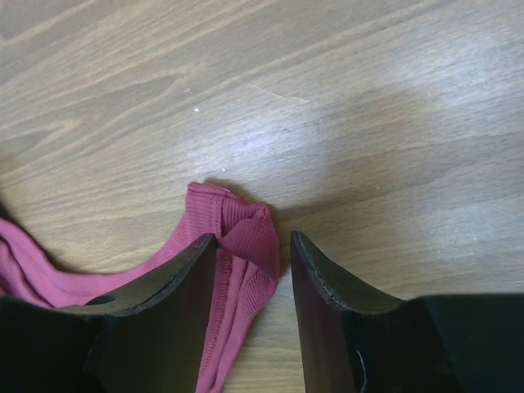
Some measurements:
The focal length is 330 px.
Q: lateral offset of the cloth at (x=246, y=276) from the end effector's fingertips. Measure in cm.
0.4 to the left
